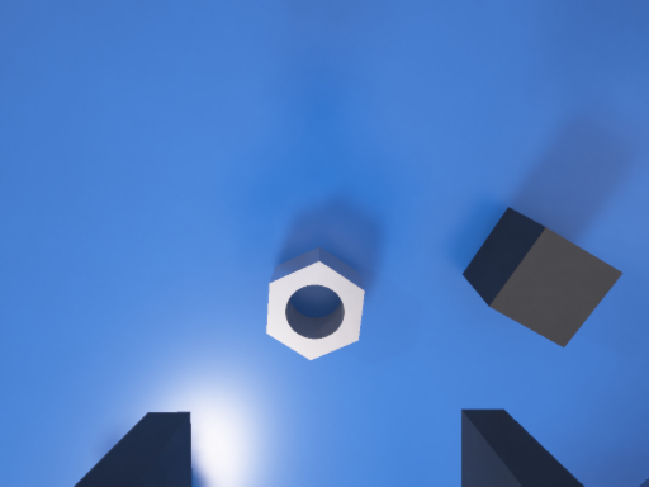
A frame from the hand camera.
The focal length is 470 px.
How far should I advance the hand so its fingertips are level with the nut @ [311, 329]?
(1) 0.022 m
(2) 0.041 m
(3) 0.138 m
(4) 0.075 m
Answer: (4) 0.075 m
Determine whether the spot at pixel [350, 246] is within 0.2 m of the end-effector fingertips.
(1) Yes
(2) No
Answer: (1) Yes
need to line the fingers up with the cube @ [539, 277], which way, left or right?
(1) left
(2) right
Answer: (2) right
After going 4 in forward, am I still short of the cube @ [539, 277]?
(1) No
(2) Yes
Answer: (1) No
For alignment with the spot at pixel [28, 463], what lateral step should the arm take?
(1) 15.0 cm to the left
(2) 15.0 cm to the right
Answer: (1) 15.0 cm to the left
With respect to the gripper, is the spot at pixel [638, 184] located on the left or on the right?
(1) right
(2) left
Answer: (1) right
